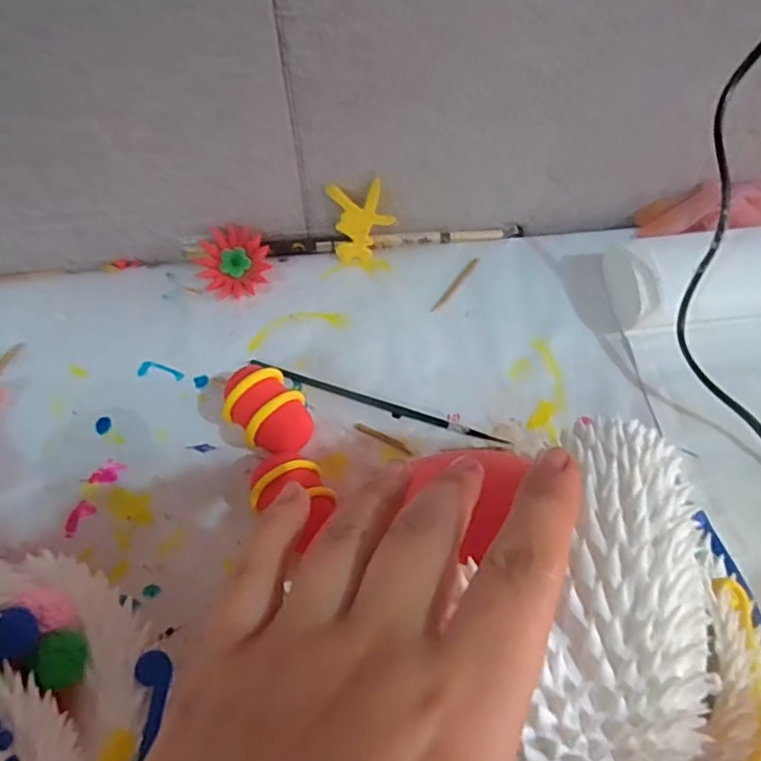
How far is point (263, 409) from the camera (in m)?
0.323
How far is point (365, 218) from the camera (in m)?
0.385
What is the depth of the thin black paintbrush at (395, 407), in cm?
35.7
